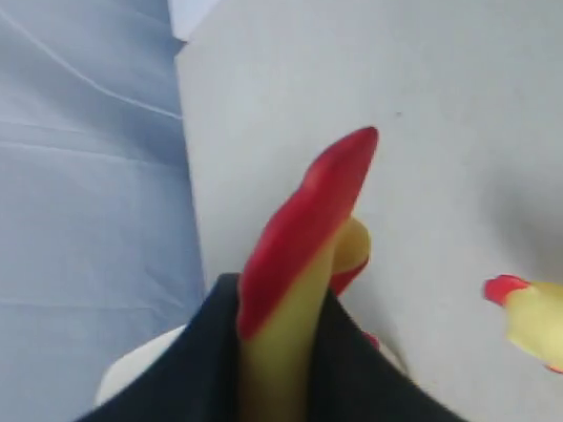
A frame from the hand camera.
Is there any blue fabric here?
Yes, there is pale blue fabric on the left.

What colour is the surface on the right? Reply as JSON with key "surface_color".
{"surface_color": "light grey"}

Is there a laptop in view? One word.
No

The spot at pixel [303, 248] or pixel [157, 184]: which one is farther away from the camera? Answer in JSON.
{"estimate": "pixel [157, 184]"}

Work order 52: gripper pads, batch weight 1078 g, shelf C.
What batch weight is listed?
1078 g

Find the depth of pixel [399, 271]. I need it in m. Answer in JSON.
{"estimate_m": 0.431}

